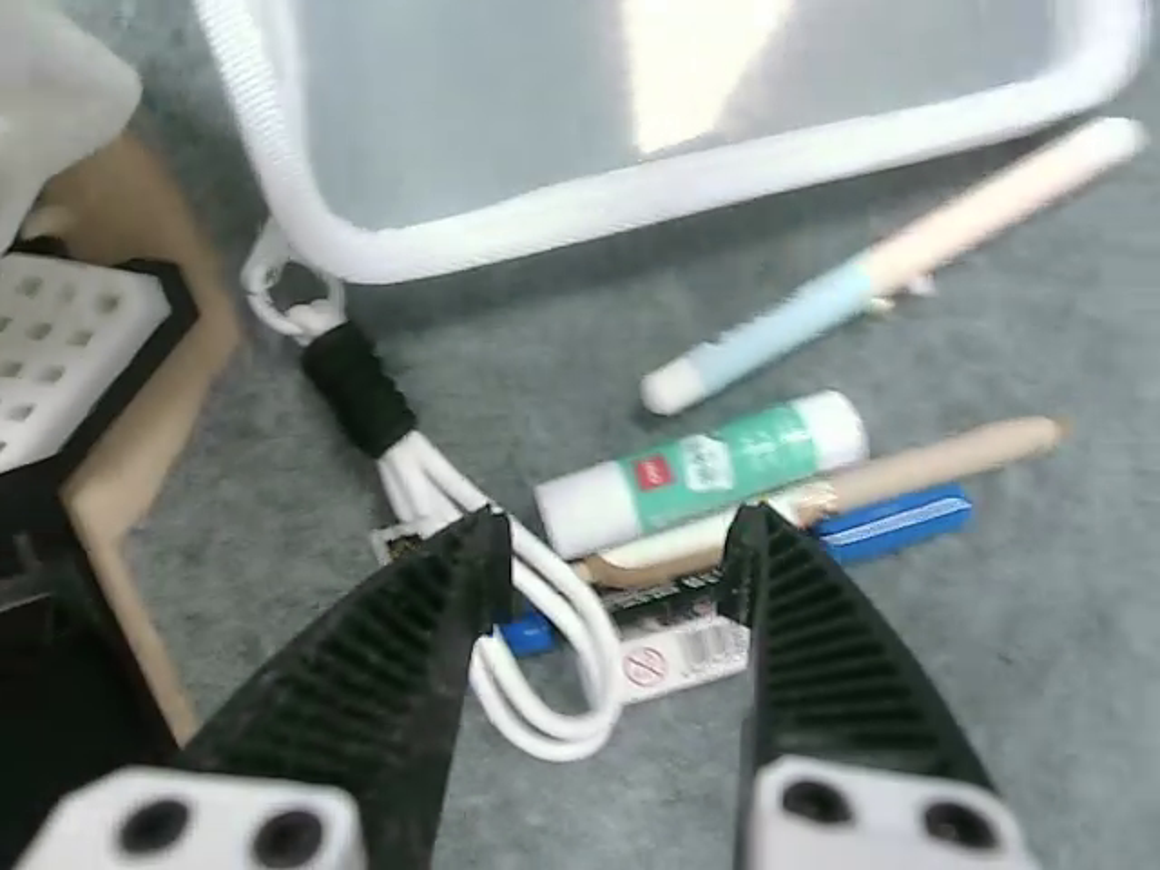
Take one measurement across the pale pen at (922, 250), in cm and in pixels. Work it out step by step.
Actual span ~ 15.0 cm
Edges: (650, 408), (1140, 125)
Span in pixels = sqrt((1140 - 650)**2 + (408 - 125)**2) = 566 px
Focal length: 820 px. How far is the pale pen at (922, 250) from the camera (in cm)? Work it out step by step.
Depth = focal length * actual span / span in pixels = 820 * 15.0 / 566 = 21.7 cm
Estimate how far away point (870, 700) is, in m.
0.088
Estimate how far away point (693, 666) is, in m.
0.210
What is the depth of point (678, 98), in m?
0.206
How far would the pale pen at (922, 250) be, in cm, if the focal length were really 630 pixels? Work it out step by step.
Depth = focal length * actual span / span in pixels = 630 * 15.0 / 566 = 16.7 cm
